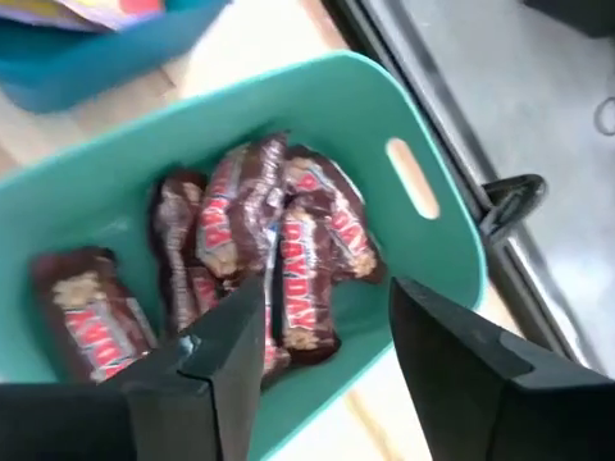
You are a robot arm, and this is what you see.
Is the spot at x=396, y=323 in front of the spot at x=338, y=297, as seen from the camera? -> yes
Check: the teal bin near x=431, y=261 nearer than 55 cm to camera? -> yes
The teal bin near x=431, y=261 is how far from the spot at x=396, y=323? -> 13.3 cm
